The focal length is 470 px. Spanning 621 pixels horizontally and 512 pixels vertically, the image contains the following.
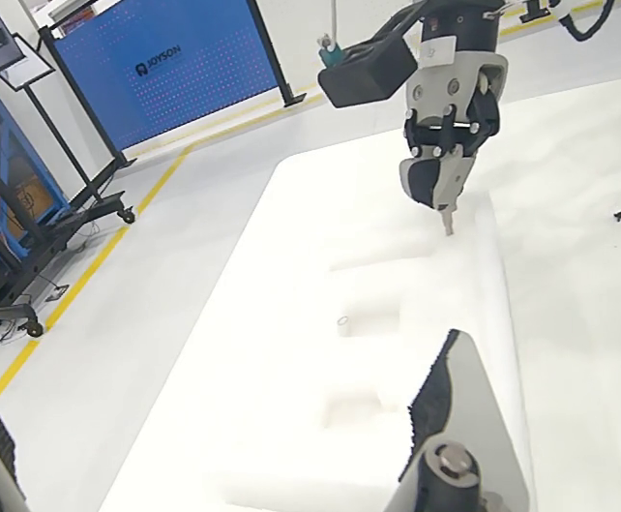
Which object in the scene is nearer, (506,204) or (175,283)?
(506,204)

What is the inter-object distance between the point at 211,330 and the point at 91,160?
3564mm

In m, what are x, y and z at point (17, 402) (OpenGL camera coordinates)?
(-1.115, -0.555, -1.549)

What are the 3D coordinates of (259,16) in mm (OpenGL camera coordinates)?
(-321, 1494, -3046)

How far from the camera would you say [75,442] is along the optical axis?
126.9 centimetres

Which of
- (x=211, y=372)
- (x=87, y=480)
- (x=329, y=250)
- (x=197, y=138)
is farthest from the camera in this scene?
(x=197, y=138)

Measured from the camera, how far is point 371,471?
0.283 meters

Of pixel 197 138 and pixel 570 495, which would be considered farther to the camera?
pixel 197 138

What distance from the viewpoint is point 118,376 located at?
1483 millimetres

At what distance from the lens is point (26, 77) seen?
8.510 feet

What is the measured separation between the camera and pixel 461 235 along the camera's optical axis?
0.465m

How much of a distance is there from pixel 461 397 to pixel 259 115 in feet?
11.595

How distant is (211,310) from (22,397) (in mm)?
1489

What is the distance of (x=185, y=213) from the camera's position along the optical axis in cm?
248.7

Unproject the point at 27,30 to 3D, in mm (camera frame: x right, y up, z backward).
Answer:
(-2000, 1651, -3113)

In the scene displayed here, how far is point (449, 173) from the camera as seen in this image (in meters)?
0.424

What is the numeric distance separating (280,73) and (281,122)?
0.363 meters

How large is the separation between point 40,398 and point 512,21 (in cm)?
316.8

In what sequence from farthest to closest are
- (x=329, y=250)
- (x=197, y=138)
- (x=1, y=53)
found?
(x=197, y=138) > (x=1, y=53) > (x=329, y=250)

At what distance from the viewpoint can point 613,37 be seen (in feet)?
7.689

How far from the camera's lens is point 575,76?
7.076 ft

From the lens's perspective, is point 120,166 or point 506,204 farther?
point 120,166

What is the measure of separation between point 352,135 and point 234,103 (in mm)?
1287
